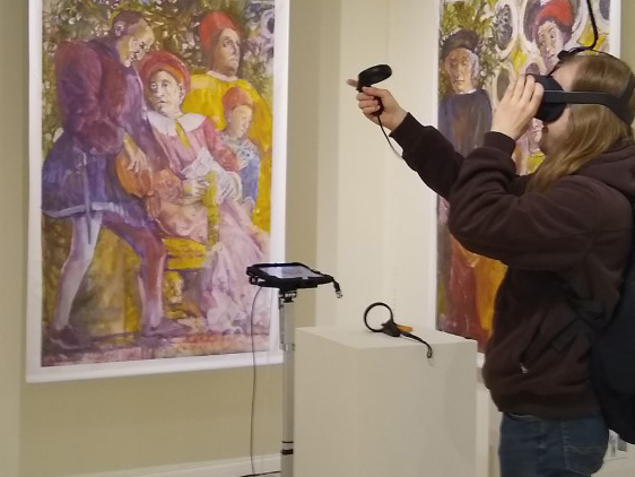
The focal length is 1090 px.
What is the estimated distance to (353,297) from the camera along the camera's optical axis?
5266mm

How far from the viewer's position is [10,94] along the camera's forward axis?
4406mm

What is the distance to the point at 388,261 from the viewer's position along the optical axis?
532 cm

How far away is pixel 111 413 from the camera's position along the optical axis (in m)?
4.68

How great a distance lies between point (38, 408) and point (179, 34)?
5.43ft

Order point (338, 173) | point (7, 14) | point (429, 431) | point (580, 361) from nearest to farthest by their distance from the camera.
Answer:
1. point (580, 361)
2. point (429, 431)
3. point (7, 14)
4. point (338, 173)

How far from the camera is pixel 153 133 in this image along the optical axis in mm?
4418

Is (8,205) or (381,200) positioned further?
(381,200)

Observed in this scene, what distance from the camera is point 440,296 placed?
466cm

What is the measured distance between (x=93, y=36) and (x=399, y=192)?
1690 millimetres

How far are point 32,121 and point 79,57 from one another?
0.32 m

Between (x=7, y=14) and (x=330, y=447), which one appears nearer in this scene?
(x=330, y=447)

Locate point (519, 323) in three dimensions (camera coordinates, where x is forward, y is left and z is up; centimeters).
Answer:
(240, -44, -19)

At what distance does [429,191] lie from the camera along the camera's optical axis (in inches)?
194

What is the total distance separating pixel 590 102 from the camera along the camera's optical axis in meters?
2.37

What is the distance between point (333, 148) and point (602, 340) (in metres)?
2.99

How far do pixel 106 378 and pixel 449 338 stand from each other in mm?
1927

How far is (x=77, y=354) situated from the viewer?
433cm

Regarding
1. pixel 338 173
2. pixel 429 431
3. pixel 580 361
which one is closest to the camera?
pixel 580 361

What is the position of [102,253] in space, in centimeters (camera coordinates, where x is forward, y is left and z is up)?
(437, 87, -6)

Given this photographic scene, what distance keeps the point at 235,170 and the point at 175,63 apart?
0.51 metres

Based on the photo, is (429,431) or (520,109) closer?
(520,109)

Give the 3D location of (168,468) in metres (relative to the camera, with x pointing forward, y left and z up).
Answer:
(4.83, 0.66, -1.02)
